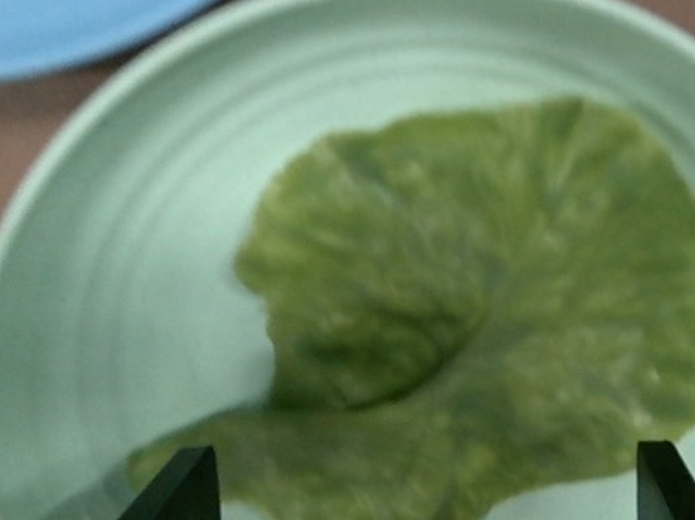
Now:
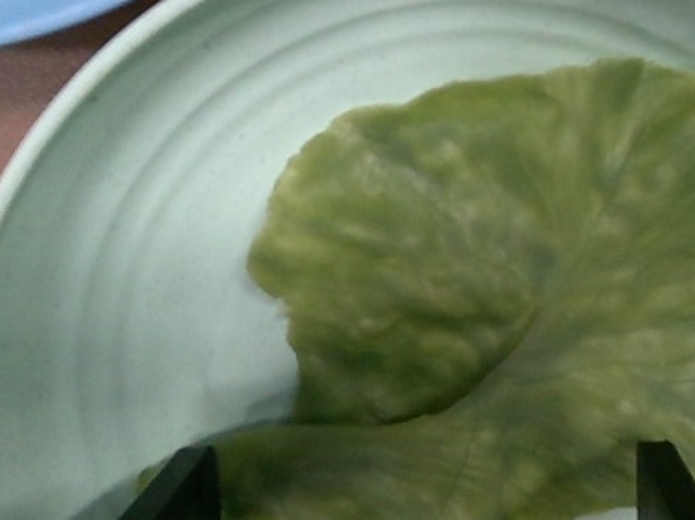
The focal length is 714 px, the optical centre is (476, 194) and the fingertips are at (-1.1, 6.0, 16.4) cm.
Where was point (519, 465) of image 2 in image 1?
[469, 446]
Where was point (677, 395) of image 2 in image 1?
[607, 386]
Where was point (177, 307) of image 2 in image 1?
[168, 301]
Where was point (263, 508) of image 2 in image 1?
[244, 483]
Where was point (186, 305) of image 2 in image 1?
[176, 299]
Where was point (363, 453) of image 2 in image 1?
[333, 435]
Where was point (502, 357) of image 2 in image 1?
[456, 350]
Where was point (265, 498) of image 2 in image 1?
[246, 476]
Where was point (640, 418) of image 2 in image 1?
[575, 405]
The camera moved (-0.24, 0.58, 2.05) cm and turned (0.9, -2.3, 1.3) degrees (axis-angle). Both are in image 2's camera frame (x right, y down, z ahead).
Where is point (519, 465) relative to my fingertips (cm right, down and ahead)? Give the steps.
Match in image 1: (469, 446)
Lens distortion: small
With the camera's turn undone = (469, 446) rotated by (-0.9, 2.3, -1.3) degrees = (504, 459)
Disparity in x = 504 − 519 = -15 px
Pixels from centre = 504 − 476 = 28 px
Depth = (focal length × move right − pixels from centre × move ahead) / disparity = (714 × (-0.24) − 28 × 2.05) / (-15) = (-171.36 − 57.4) / (-15) = -228.76 / (-15) = 15.3 cm
Right of the camera = (x − centre x) × depth / focal length = (519 − 476) × 15.3 / 714 = 0.9 cm
Down from the camera = (y − centre y) × depth / focal length = (465 − 194) × 15.3 / 714 = 5.8 cm
Offset = (right, down, depth) − fingertips = (0.9, 5.8, 15.3) − (-1.1, 6.0, 16.4) = (2.0, -0.2, -1.1) cm
Would closing now pinch that exact spot? yes
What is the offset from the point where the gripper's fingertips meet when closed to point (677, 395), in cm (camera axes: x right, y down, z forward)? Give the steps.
Match in image 1: (607, 386)
Lens distortion: small
With the camera's turn undone = (607, 386) rotated by (-0.9, 2.3, -1.3) degrees = (642, 396)
Disparity in x = 642 − 677 = -35 px
Pixels from centre = 642 − 476 = 166 px
Depth = (focal length × move right − pixels from centre × move ahead) / disparity = (714 × (-0.24) − 166 × 2.05) / (-35) = (-171.36 − 340.3) / (-35) = -511.66 / (-35) = 14.6 cm
Right of the camera = (x − centre x) × depth / focal length = (677 − 476) × 14.6 / 714 = 4.1 cm
Down from the camera = (y − centre y) × depth / focal length = (395 − 194) × 14.6 / 714 = 4.1 cm
Offset = (right, down, depth) − fingertips = (4.1, 4.1, 14.6) − (-1.1, 6.0, 16.4) = (5.2, -1.9, -1.8) cm
Would closing now pinch that exact spot? no
